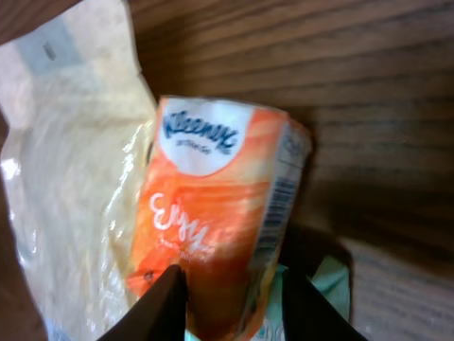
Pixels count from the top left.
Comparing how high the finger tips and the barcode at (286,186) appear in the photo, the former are lower.
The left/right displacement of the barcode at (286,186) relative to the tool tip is 1.3 centimeters to the right.
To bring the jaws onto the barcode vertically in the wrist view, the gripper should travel 2.9 centimeters up.
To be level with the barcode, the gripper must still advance 0.9 centimeters.
